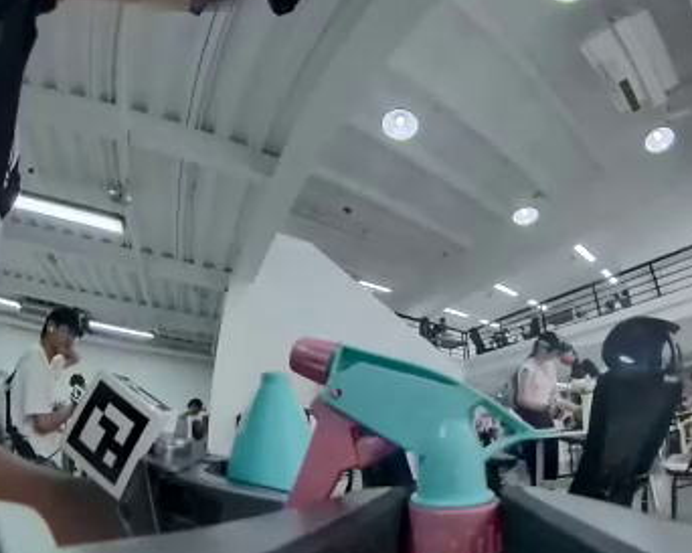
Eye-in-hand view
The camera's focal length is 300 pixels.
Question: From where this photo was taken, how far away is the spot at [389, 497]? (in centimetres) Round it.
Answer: 9 cm

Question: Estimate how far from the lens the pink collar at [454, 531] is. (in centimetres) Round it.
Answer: 7 cm

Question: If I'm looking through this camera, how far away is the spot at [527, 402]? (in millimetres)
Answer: 1717 mm

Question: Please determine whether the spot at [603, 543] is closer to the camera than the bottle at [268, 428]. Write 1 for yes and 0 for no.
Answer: 1

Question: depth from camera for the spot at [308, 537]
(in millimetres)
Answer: 61 mm

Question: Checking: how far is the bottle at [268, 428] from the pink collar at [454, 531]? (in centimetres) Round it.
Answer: 18 cm

